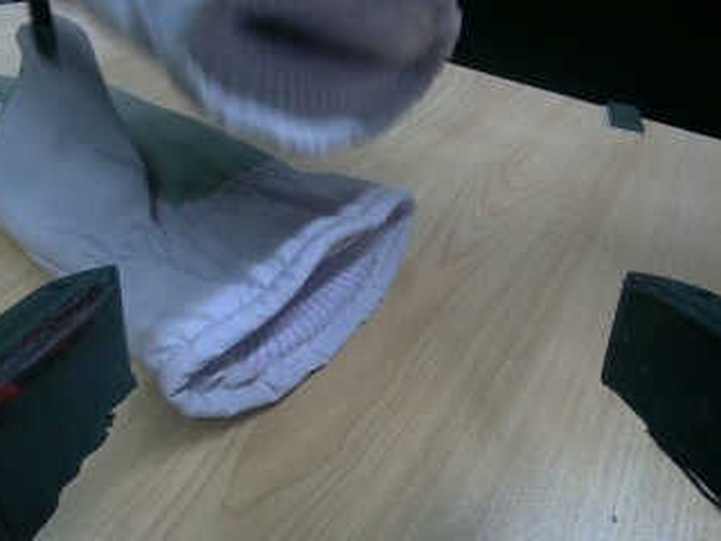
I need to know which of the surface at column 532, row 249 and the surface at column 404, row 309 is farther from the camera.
the surface at column 532, row 249
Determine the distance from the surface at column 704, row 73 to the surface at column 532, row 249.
0.24 m
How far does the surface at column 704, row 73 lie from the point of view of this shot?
0.35 m
